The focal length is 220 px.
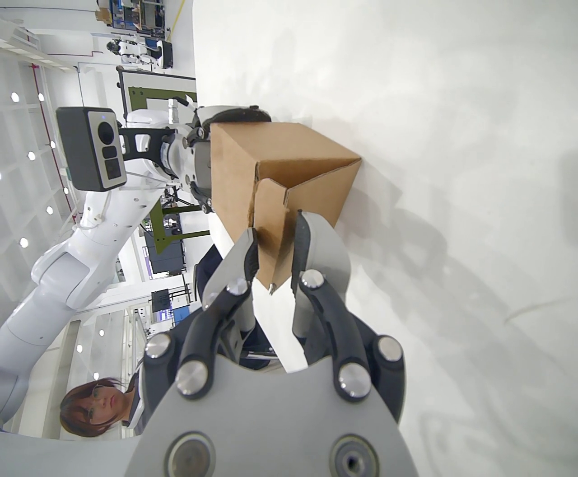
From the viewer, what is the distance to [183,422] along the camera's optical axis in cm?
4.6

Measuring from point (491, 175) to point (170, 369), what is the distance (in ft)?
0.481

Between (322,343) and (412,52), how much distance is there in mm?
150

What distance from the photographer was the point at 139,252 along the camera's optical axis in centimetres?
520.3

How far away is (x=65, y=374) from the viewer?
3.518 meters

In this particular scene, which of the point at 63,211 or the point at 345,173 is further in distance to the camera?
the point at 63,211

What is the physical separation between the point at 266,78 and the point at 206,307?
25.4 cm

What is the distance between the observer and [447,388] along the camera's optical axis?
0.120 metres

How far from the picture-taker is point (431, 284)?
12.1cm

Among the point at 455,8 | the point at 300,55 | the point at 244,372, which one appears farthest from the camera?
the point at 300,55

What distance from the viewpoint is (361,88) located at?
140 millimetres

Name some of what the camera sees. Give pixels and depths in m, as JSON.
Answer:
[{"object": "carton", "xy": [289, 154], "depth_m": 0.127}]

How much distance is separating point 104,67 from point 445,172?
22.492 feet

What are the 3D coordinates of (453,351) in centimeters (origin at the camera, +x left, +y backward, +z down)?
(-9.9, -11.5, 7.3)

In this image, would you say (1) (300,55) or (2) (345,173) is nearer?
(2) (345,173)

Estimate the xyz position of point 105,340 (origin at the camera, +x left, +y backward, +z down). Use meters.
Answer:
(3.964, -4.482, 2.579)

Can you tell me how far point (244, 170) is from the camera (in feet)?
0.420

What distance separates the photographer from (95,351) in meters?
4.222
